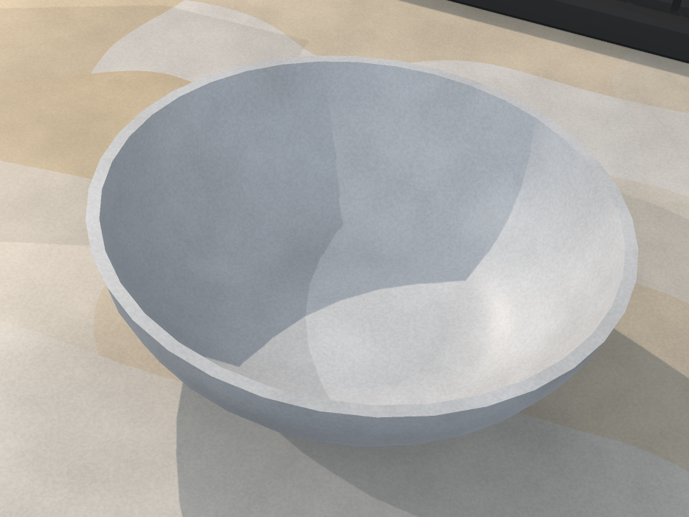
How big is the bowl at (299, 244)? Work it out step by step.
True size: about 12.2 cm
Edge pixels: (86, 222), (635, 281)
Size in the image = sqrt((635 - 86)^2 + (281 - 222)^2) = 552 px
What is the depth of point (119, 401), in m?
0.259
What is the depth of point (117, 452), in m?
0.248
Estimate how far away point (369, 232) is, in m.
0.305
